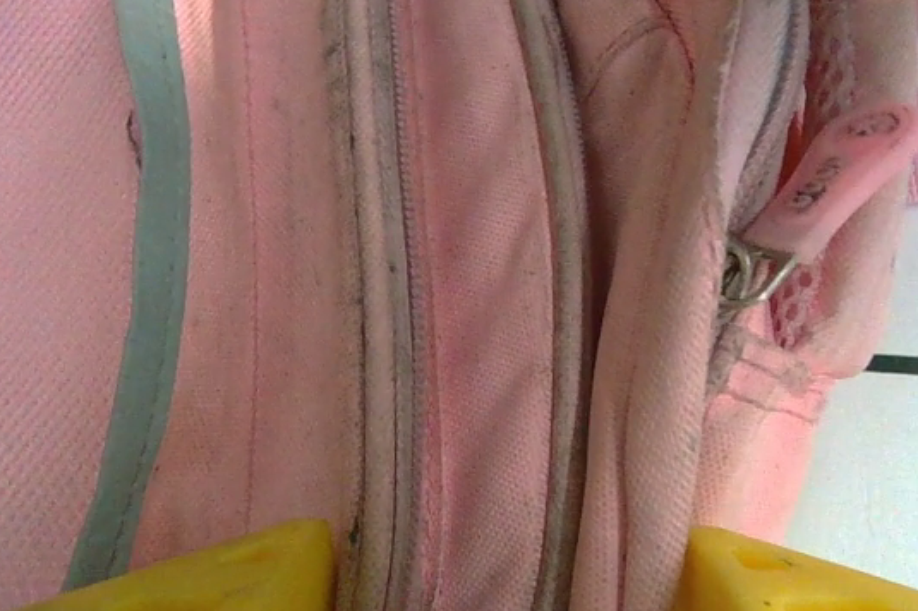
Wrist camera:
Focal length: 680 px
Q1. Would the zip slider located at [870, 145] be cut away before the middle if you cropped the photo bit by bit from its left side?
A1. no

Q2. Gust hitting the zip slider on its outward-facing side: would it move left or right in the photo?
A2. left

